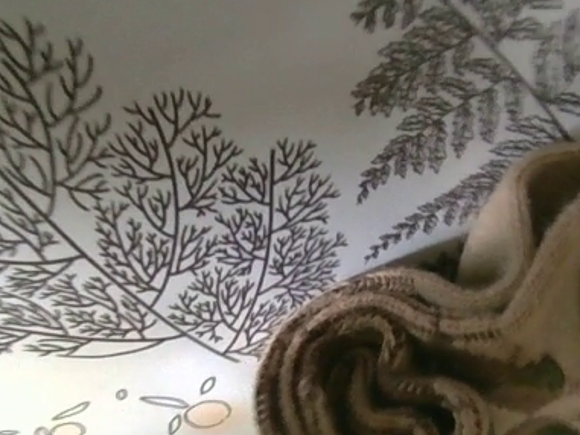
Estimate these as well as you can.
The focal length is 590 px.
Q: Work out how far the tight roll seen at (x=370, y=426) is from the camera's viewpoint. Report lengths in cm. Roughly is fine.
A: 9 cm
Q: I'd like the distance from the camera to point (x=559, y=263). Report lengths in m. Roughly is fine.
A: 0.09 m
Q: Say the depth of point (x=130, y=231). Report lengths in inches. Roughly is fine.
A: 3 in
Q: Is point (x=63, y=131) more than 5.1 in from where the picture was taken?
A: no
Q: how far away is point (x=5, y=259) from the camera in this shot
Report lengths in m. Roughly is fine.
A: 0.08 m
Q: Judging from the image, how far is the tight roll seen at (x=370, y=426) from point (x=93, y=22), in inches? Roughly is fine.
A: 3 in
